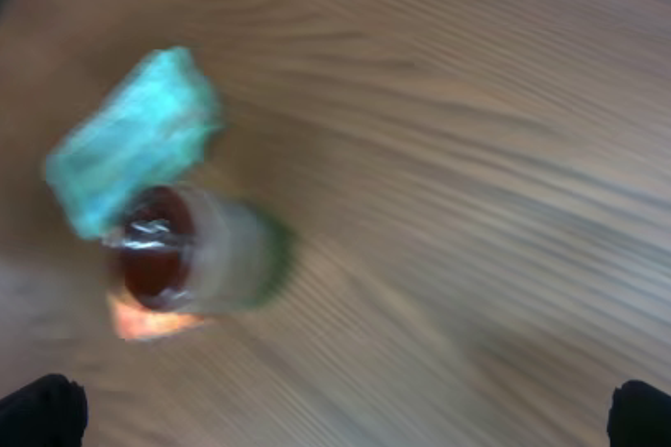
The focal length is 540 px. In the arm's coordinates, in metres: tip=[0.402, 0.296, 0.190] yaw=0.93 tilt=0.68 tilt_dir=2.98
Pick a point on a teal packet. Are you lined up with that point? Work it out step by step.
Teal packet: pixel (134, 148)
Spot straight below the gripper: (489, 336)
Gap right in the image ≈ -0.227 m
Gap up in the image ≈ 0.117 m
Image right, in the arm's axes = (cos(yaw), sin(yaw)) = (cos(0.93), sin(0.93)) = (0.598, 0.802)
Image up, in the arm's axes = (-sin(yaw), cos(yaw)) = (-0.802, 0.598)
Move = gap right × image right + gap up × image up = -0.227 × (0.598, 0.802) + 0.117 × (-0.802, 0.598) = (-0.230, -0.112) m
Target = tip + move = (0.402, 0.296) + (-0.230, -0.112) = (0.172, 0.184) m
Distance to move = √((-0.230)² + (-0.112)²) = 0.256 m
Lined up (within 0.02 m)? 0.256 ≥ 0.02, so no
